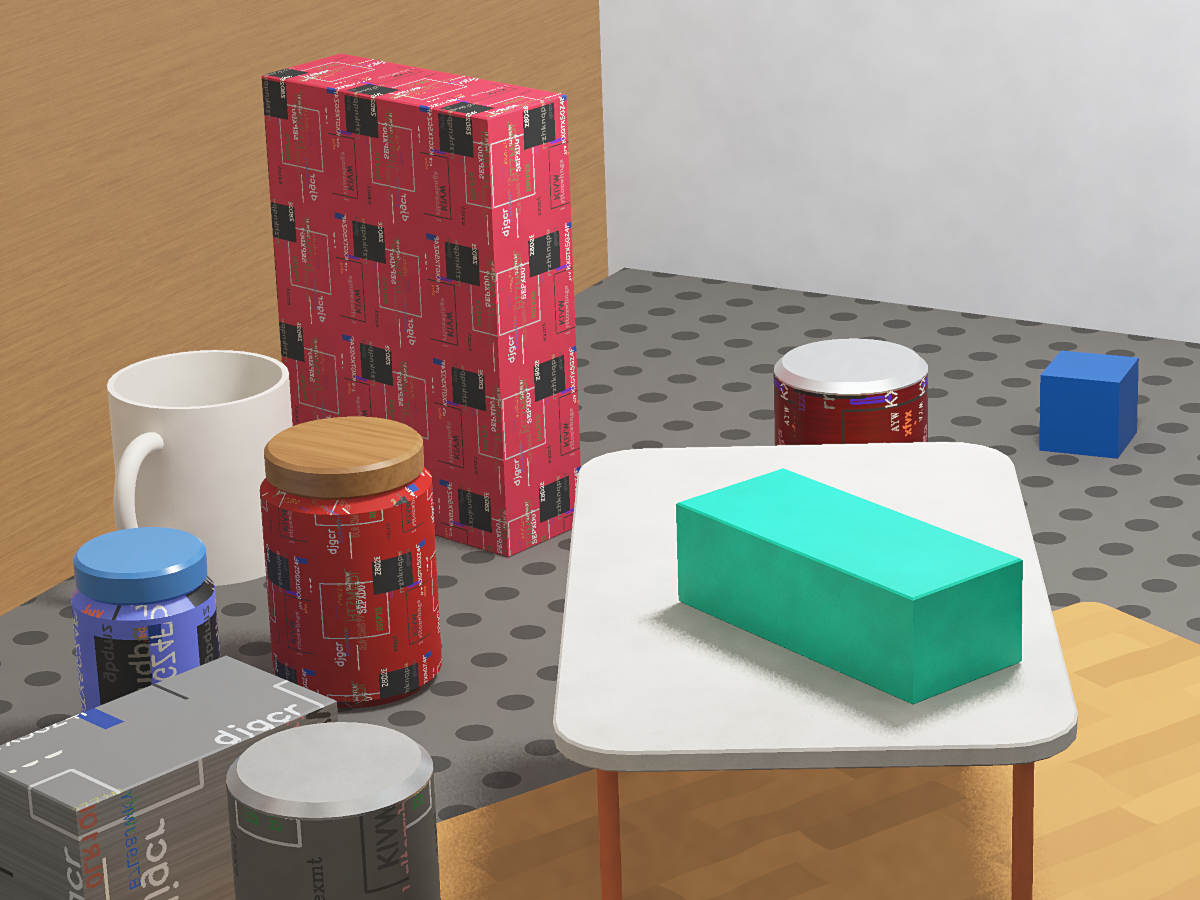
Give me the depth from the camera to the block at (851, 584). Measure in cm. 115 cm
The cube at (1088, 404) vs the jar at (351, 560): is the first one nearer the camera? no
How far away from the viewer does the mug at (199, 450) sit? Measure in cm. 159 cm
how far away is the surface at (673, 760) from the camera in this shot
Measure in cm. 111 cm
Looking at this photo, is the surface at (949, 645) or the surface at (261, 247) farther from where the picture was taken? the surface at (261, 247)
